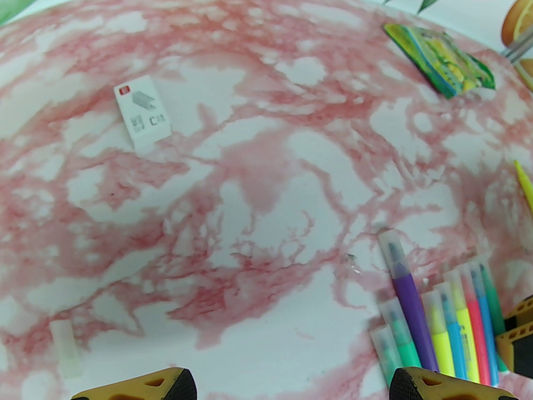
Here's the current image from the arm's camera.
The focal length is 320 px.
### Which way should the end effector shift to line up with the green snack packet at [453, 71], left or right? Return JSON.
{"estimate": "right"}

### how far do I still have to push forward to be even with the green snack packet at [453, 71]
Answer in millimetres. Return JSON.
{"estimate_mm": 306}

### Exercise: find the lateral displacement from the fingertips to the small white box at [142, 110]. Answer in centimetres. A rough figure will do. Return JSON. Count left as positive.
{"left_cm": 9}

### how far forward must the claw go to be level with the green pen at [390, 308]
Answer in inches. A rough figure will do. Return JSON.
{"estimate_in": 4}

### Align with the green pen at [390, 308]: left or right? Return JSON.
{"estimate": "right"}

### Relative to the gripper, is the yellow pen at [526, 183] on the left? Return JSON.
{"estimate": false}

